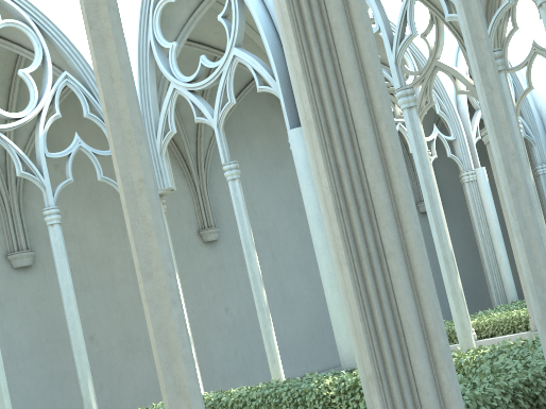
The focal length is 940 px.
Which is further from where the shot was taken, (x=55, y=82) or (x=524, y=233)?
(x=55, y=82)

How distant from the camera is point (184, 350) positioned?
4.46 meters

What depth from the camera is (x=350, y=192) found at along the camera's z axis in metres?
5.51

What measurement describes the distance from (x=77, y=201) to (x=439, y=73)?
914cm

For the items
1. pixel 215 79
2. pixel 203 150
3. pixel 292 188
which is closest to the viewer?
pixel 215 79

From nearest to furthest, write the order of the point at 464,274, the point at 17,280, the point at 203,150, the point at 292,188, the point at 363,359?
1. the point at 363,359
2. the point at 17,280
3. the point at 203,150
4. the point at 292,188
5. the point at 464,274

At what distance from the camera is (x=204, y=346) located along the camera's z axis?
67.2 ft

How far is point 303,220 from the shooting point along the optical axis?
23.4 meters

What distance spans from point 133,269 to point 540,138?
1092 centimetres

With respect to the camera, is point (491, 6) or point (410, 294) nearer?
point (410, 294)

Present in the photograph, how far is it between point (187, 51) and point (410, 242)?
594 inches

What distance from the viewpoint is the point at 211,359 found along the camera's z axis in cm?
2051

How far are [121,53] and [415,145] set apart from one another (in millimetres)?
6890

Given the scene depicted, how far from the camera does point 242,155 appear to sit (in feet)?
74.1

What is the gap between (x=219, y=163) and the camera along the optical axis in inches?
868

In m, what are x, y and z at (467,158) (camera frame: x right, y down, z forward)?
(4.46, -1.05, 21.34)

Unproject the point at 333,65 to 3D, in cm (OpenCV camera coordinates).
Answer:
(36, -83, 564)

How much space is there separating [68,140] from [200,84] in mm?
6532

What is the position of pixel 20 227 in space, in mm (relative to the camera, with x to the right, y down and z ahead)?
(-4729, 440, 18041)

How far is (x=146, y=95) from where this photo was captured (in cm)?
1467

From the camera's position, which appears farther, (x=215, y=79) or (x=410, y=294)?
(x=215, y=79)

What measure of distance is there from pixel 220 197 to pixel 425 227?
740 cm

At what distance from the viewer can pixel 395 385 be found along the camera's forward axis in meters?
5.37
